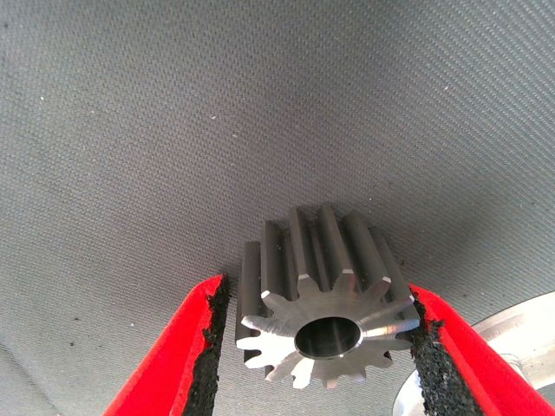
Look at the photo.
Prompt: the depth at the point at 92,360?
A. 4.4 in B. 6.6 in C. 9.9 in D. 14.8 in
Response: A.

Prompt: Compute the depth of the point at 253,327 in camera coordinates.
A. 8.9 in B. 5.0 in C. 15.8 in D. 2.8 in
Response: D.

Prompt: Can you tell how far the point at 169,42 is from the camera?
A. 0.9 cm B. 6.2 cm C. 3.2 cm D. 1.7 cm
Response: B.

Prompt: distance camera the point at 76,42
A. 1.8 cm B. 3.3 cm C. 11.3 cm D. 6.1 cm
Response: D.

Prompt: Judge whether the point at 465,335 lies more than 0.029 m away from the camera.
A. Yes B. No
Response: A.

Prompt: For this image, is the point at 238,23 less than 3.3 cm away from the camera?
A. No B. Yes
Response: A.

